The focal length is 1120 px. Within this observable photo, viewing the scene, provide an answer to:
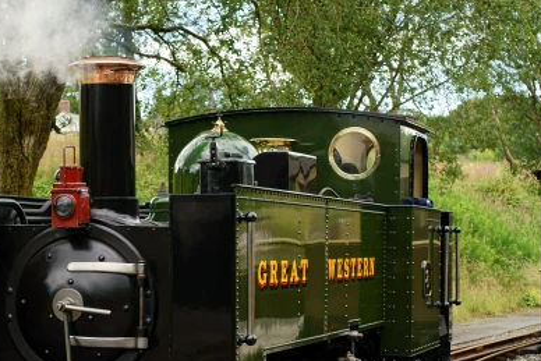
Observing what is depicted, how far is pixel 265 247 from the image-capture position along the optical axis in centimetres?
563

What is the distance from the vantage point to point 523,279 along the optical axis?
2844 cm

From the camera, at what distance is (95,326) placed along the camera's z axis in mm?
5521

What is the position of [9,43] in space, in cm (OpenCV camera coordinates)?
(-213, -112, 912)

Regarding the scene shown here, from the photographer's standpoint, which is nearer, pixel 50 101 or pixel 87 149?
pixel 87 149

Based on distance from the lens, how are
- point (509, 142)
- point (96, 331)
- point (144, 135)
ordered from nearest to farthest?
point (96, 331), point (144, 135), point (509, 142)

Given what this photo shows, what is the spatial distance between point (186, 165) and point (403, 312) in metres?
2.49

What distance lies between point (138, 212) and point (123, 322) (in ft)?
2.74

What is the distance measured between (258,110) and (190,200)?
2.77 m

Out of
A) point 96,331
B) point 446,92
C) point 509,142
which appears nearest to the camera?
point 96,331

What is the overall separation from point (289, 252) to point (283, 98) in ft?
27.1

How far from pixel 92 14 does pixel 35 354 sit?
6.07 metres

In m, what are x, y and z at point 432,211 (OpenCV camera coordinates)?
(1.27, 0.24, 8.88)

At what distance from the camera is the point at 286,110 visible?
793 cm

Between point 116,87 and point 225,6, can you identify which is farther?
point 225,6

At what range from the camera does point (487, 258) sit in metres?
28.2

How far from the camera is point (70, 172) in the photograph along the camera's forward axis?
554 centimetres

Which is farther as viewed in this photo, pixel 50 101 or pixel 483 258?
pixel 483 258

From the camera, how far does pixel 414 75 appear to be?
71.0 feet

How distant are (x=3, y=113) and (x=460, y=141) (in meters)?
16.2

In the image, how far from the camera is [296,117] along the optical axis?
7.94 m

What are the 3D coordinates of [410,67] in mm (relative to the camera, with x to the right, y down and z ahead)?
(2106, -1696, 17155)

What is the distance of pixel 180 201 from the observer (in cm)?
530
